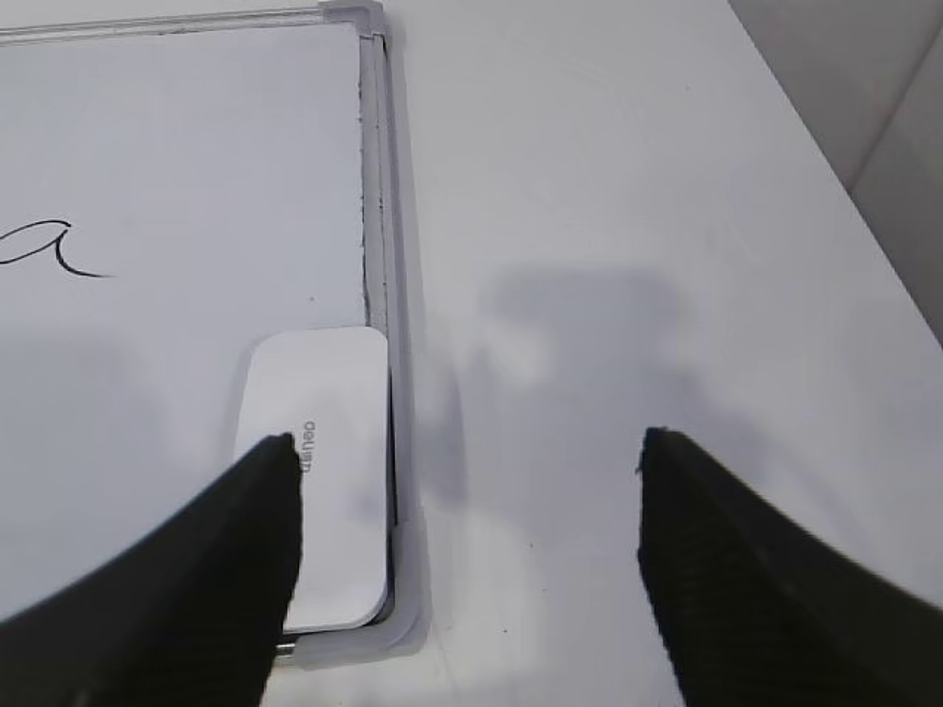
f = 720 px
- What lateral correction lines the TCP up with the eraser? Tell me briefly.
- 5 centimetres left, approximately.
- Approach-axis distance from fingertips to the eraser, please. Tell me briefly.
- 14 centimetres from the fingertips.
